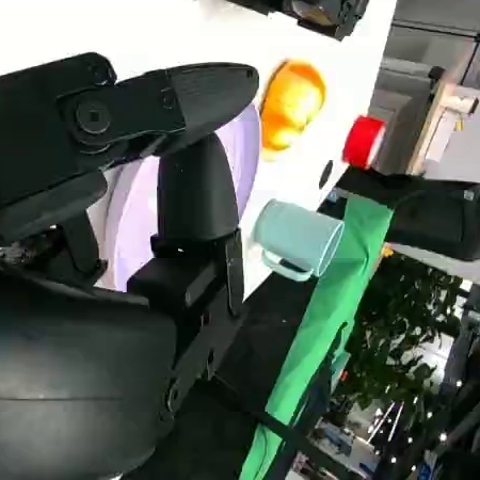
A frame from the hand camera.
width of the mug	0.11 m
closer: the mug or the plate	the plate
